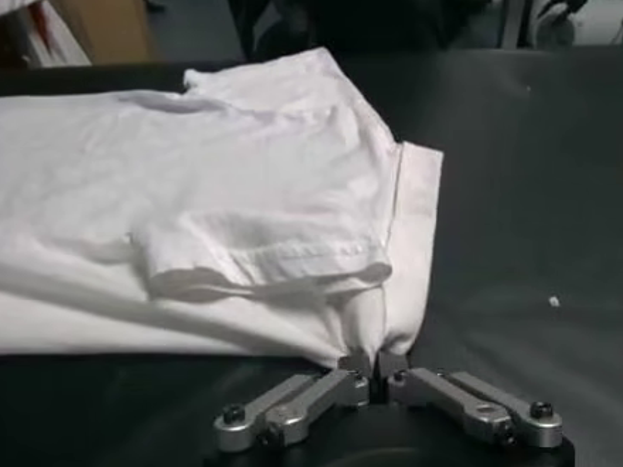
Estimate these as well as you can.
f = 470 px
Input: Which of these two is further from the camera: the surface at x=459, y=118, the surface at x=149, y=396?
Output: My answer is the surface at x=459, y=118.
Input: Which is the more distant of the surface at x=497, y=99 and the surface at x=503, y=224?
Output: Looks like the surface at x=497, y=99.
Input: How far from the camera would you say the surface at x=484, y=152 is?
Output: I'd estimate 0.353m.
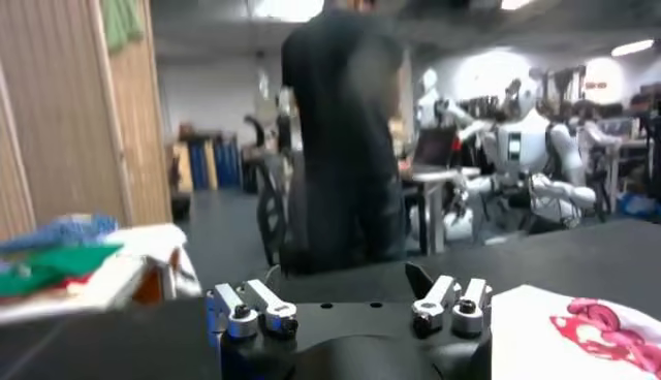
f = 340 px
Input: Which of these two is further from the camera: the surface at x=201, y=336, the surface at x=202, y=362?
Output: My answer is the surface at x=201, y=336.
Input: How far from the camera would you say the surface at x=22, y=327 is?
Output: I'd estimate 0.582m.
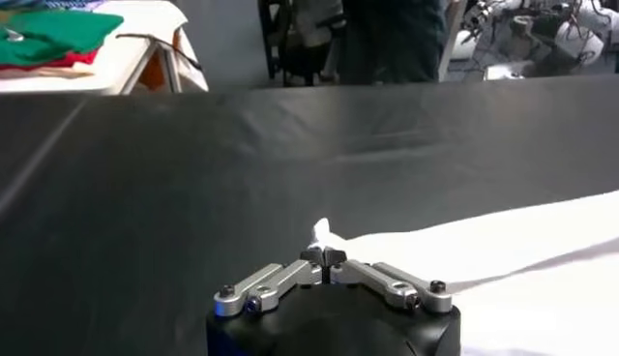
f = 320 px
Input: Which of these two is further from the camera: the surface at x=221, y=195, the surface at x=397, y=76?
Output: My answer is the surface at x=397, y=76.
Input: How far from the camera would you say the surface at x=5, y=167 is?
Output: I'd estimate 0.369m.
